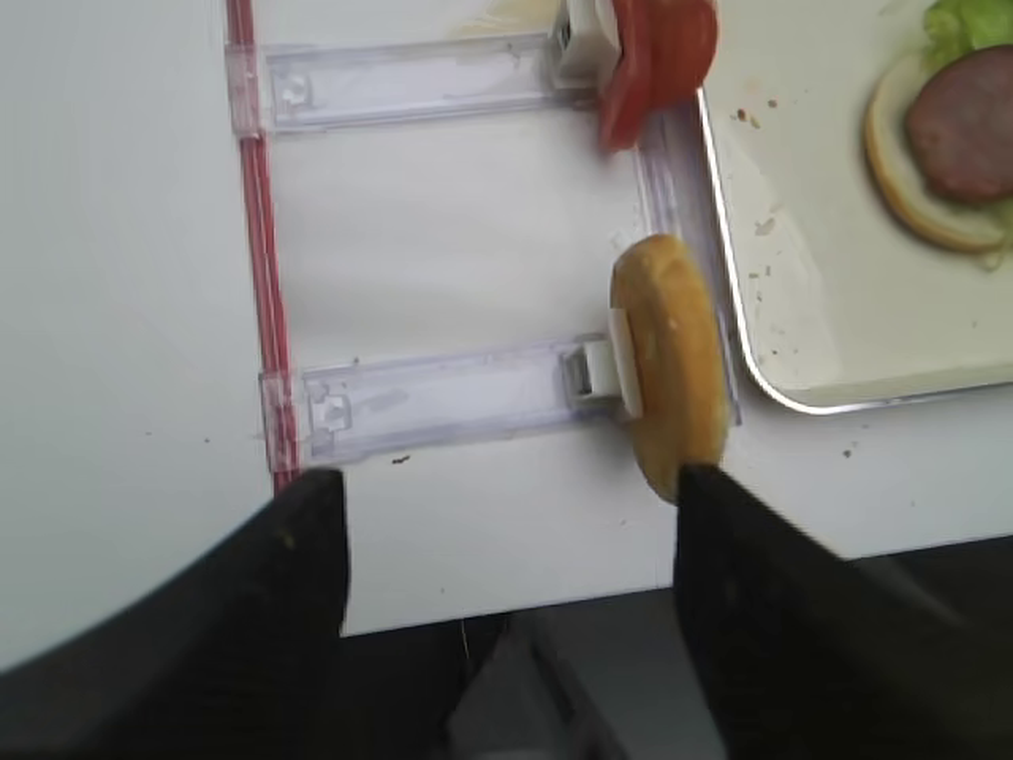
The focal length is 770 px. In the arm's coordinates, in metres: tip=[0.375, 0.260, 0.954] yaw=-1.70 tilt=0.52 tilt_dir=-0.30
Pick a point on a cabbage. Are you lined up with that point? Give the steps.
Cabbage: pixel (961, 27)
Spot straight below the gripper: (461, 479)
Error right in the image ≈ 0.207 m
Error up in the image ≈ 0.184 m
Image right, in the arm's axes = (cos(yaw), sin(yaw)) = (cos(-1.70), sin(-1.70)) = (-0.129, -0.992)
Image up, in the arm's axes = (-sin(yaw), cos(yaw)) = (0.992, -0.129)
Move = error right * image right + error up * image up = 0.207 * (-0.129, -0.992) + 0.184 * (0.992, -0.129) = (0.156, -0.229) m
New position = tip + move = (0.375, 0.260) + (0.156, -0.229) = (0.531, 0.031) m
Distance to move = sqrt(0.156^2 + (-0.229)^2) = 0.277 m
Lined up (within 0.02 m)? 0.277 >= 0.02, so no
